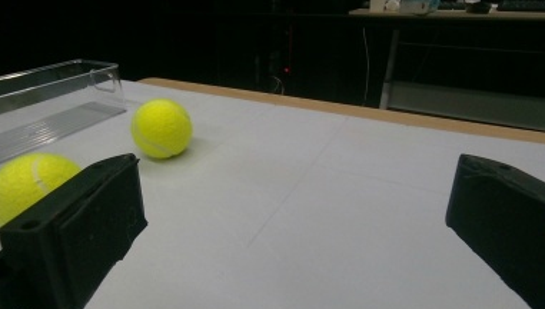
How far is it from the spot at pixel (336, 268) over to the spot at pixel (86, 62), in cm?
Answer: approx. 48.6cm
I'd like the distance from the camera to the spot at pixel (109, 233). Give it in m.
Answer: approx. 0.071m
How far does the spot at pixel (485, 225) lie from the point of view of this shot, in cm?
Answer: approx. 7.9cm
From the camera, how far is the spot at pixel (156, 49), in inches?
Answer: approx. 48.6in
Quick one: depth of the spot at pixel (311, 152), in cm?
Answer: approx. 36.0cm
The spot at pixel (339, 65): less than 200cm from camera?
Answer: yes
